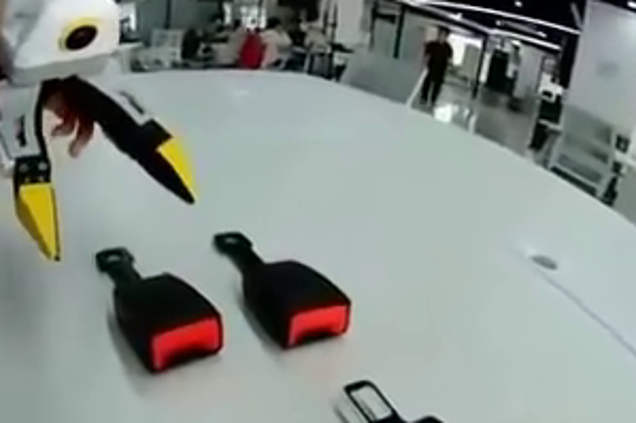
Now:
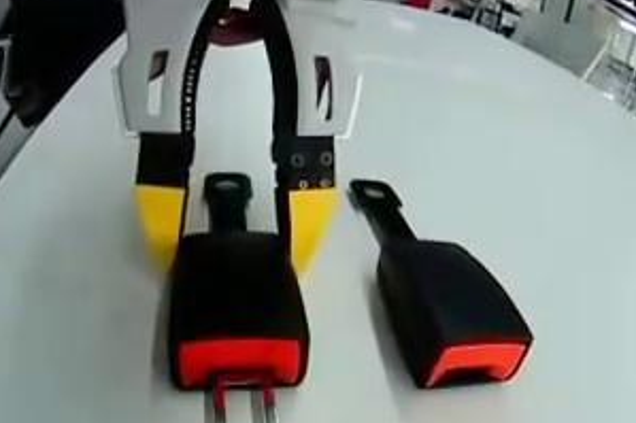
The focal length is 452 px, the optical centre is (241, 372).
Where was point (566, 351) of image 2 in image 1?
[388, 311]
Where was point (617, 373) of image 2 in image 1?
[433, 315]
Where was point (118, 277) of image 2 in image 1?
[70, 324]
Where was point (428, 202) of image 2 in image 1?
[272, 239]
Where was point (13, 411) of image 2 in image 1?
[26, 414]
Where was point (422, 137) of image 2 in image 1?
[262, 191]
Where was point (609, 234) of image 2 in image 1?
[422, 227]
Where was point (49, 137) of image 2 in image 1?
out of view
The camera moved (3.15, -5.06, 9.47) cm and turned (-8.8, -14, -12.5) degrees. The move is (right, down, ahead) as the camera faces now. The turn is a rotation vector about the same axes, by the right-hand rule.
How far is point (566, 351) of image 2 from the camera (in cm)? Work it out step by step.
In image 1: (388, 311)
Lens distortion: too large to triangulate
Depth by eye ≈ 19.7 cm
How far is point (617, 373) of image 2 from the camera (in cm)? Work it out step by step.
In image 1: (433, 315)
Lens distortion: too large to triangulate
Depth by eye ≈ 19.0 cm
